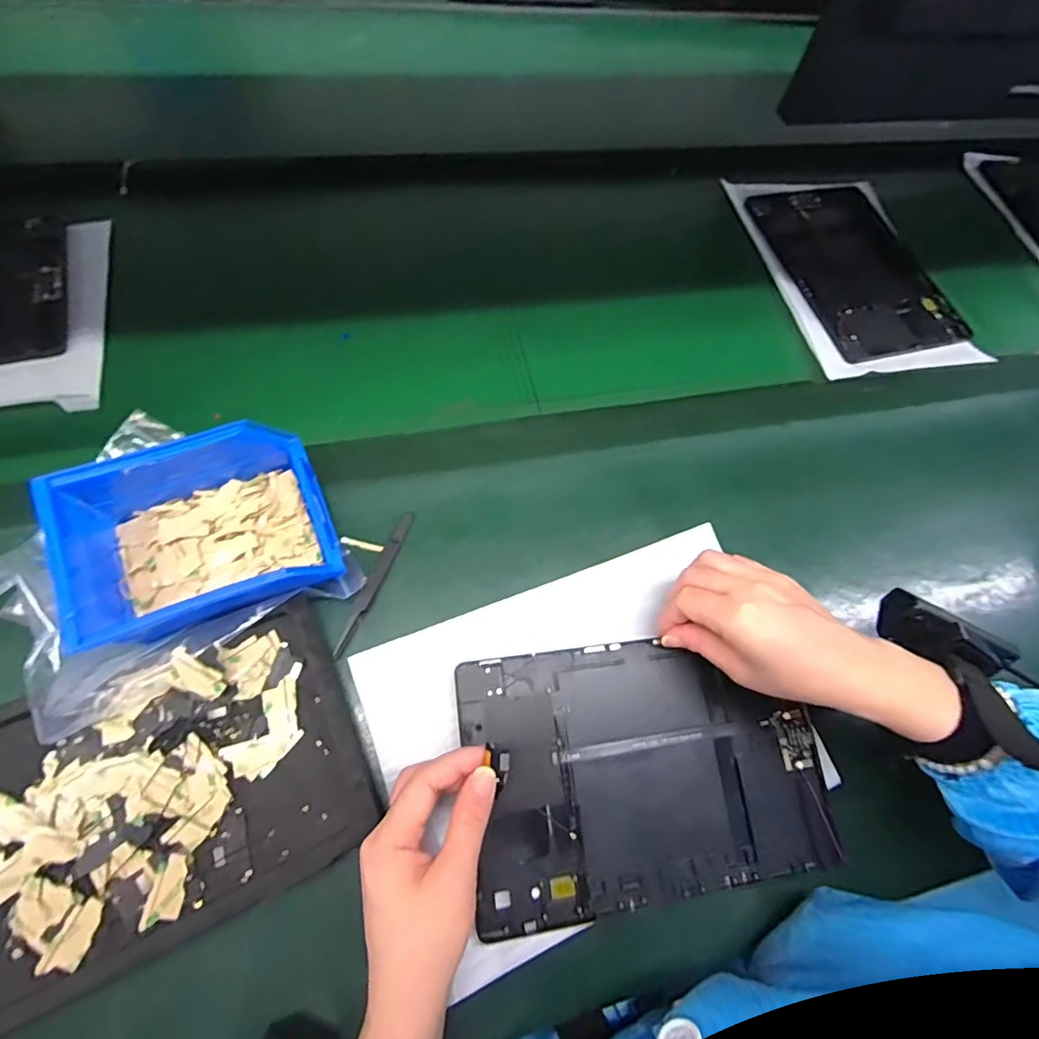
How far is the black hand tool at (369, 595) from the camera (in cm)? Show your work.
Opposite edges: (411, 513), (334, 658)
Real span across the view ~ 11.7 cm
Apparent span = sqrt((411 - 334)**2 + (658 - 513)**2) = 164 px
Focal length ~ 520 px
Distance = focal length * real span / apparent span = 520 * 11.7 / 164 = 37.1 cm
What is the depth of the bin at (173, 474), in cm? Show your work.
Opposite edges: (47, 569), (323, 493)
Real span across the view ~ 18.7 cm
Apparent span = sqrt((323 - 47)**2 + (569 - 493)**2) = 286 px
Distance = focal length * real span / apparent span = 520 * 18.7 / 286 = 34.0 cm
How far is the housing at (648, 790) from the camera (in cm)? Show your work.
Opposite edges: (461, 742), (821, 744)
Real span across the view ~ 23.5 cm
Apparent span = sqrt((821 - 461)**2 + (744 - 742)**2) = 360 px
Distance = focal length * real span / apparent span = 520 * 23.5 / 360 = 33.9 cm
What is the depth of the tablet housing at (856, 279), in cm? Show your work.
Opposite edges: (723, 182), (991, 360)
Real span across the view ~ 33.6 cm
Apparent span = sqrt((991 - 723)**2 + (360 - 182)**2) = 322 px
Distance = focal length * real span / apparent span = 520 * 33.6 / 322 = 54.3 cm
